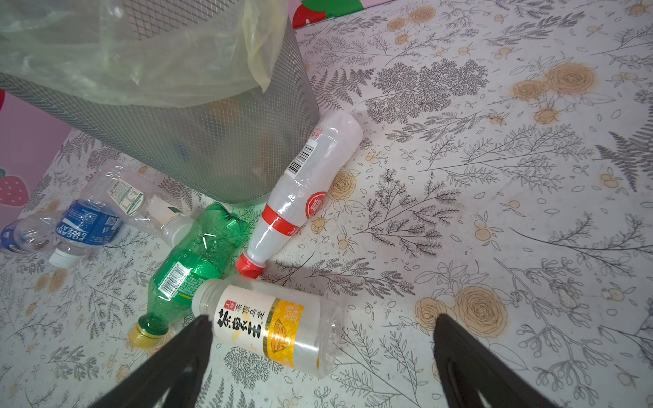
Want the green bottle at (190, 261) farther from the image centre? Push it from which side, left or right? right
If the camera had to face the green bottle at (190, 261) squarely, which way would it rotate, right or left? left
